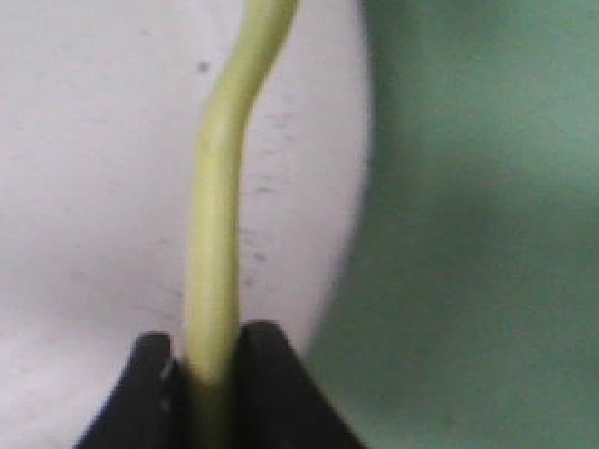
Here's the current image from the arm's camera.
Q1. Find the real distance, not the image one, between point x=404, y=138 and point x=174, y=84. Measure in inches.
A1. 2.1 inches

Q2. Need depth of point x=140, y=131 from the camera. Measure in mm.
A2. 195 millimeters

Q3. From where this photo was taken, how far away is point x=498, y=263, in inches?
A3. 8.3 inches

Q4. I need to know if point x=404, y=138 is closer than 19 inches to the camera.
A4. yes

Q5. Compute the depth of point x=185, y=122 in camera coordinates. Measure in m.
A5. 0.196 meters

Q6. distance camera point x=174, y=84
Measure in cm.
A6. 19.5 centimeters

